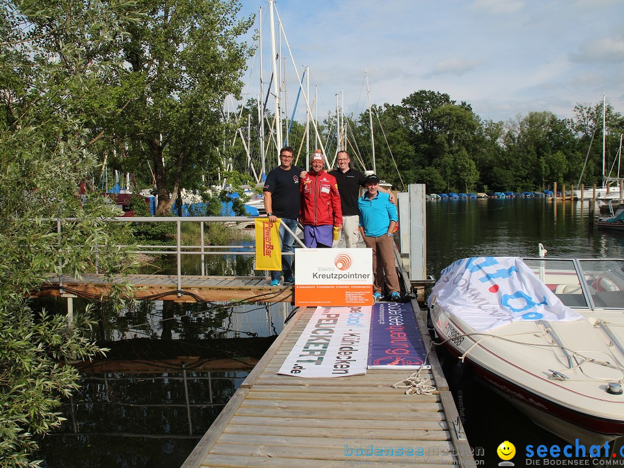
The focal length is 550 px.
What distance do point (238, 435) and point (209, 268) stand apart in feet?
45.5

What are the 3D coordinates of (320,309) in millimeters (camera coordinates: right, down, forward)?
(127, 1193, 8726)

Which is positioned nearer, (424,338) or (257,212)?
(424,338)

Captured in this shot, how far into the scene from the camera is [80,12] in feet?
21.4

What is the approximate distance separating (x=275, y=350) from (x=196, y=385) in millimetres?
2539

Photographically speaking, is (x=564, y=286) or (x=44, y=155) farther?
(x=564, y=286)

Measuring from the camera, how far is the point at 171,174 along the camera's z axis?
74.0ft

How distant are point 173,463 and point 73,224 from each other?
298 centimetres

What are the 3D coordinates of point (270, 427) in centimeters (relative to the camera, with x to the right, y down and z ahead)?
(-37, 171, 485)

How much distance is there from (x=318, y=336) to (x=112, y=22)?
4619mm

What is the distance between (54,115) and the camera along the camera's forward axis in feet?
20.7

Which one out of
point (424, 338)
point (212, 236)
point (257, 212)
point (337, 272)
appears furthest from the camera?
point (257, 212)

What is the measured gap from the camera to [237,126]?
2132 centimetres

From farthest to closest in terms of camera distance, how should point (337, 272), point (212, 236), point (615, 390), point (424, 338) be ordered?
point (212, 236) > point (337, 272) > point (424, 338) > point (615, 390)

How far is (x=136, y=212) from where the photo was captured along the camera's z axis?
21815 millimetres

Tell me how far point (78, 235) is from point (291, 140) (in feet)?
223

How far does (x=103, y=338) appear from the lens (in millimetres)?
11167

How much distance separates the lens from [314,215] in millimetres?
9106

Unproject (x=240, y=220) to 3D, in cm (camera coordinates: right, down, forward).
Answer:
(-130, -24, 991)

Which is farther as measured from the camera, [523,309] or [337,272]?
[337,272]

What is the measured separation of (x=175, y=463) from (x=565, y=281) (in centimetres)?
568

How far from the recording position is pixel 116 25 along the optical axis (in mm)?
6381

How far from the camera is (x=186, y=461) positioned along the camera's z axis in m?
4.26
